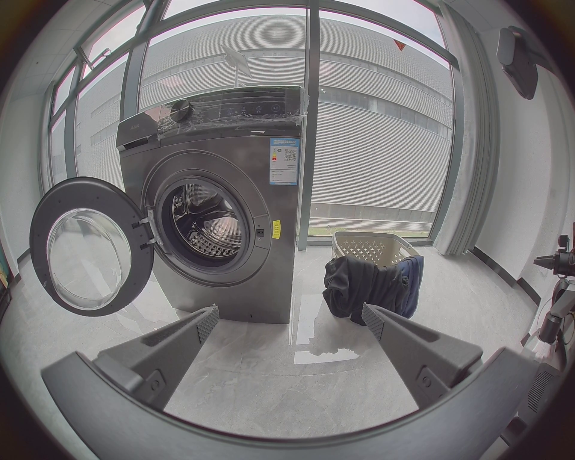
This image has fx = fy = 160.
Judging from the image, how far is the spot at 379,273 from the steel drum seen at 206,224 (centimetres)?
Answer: 80 centimetres.
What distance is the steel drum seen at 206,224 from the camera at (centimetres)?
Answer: 74 centimetres.
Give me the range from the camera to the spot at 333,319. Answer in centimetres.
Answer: 66 centimetres.
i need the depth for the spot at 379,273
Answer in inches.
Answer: 20 inches.
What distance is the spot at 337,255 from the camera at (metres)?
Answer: 0.60 metres.
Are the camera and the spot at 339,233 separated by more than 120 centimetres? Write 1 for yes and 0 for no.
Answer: 0
